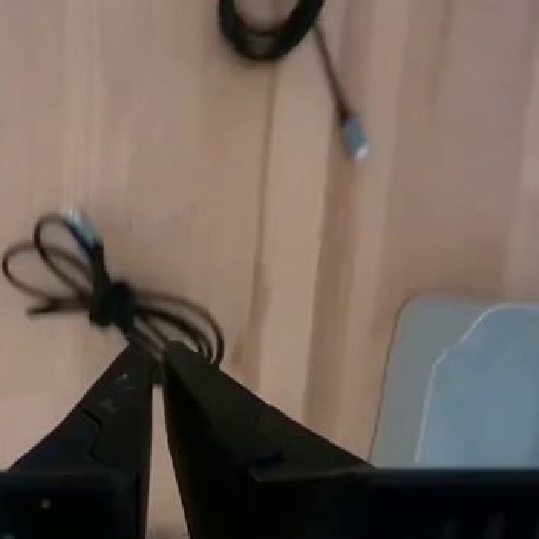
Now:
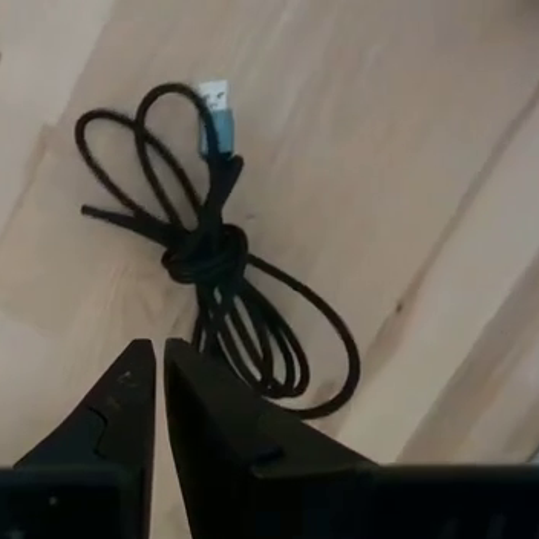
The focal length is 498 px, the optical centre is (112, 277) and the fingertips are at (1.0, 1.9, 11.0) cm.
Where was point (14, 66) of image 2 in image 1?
out of view
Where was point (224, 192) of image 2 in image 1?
[100, 265]
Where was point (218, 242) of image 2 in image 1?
[113, 293]
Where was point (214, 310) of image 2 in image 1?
[131, 331]
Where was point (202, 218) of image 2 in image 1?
[96, 285]
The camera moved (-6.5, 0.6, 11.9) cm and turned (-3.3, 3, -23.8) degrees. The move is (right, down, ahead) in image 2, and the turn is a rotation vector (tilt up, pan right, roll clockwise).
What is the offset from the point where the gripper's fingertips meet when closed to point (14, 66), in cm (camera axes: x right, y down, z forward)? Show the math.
Match in image 1: out of view, so can't triangulate
Depth by eye: about 22.4 cm
Right of the camera = (x - centre x) * depth / focal length = (14 - 112) * 22.4 / 498 = -4.4 cm
Down from the camera = (y - centre y) * depth / focal length = (66 - 277) * 22.4 / 498 = -9.5 cm
From the fingertips = (right, down, depth) - fingertips = (-4.4, -9.5, 22.4) - (1.0, 1.9, 11.0) = (-5.4, -11.4, 11.4) cm
Between the fingers? no
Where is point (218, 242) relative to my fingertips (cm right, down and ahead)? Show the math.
Match in image 1: (113, 293)
Lens distortion: small
With the camera's turn undone = (113, 293) rotated by (3.3, -3, 23.8) degrees = (87, 259)
Shift in x = 87 - 218 = -131 px
Pixels from centre = 87 - 112 = -25 px
Depth = (focal length * move right - pixels from centre * move ahead) / shift = (498 * (-6.5) - (-25) * 11.9) / (-131) = (-3237 - (-297.5)) / (-131) = -2939.5 / (-131) = 22.4 cm
Right of the camera = (x - centre x) * depth / focal length = (218 - 112) * 22.4 / 498 = 4.8 cm
Down from the camera = (y - centre y) * depth / focal length = (242 - 277) * 22.4 / 498 = -1.6 cm
From the fingertips = (right, down, depth) - fingertips = (4.8, -1.6, 22.4) - (1.0, 1.9, 11.0) = (3.8, -3.5, 11.4) cm
Between the fingers? no
